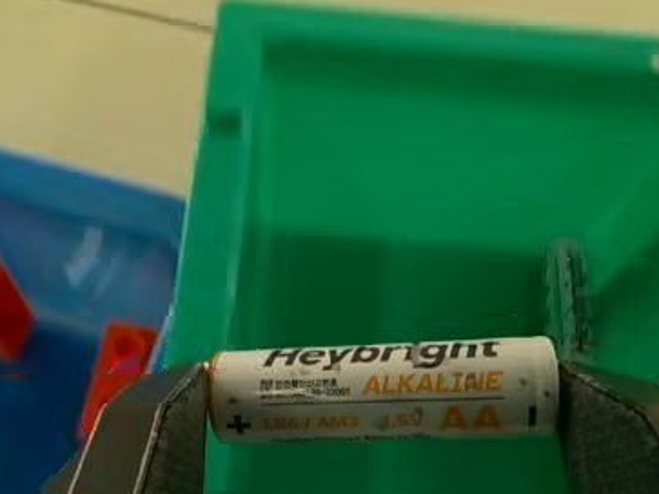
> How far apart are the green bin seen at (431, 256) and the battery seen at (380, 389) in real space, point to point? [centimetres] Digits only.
12.1
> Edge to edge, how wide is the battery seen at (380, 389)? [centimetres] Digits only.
1.3
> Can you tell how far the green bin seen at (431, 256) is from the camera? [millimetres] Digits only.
210
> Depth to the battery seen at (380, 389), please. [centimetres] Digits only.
9.7
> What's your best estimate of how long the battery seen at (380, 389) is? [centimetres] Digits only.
4.6
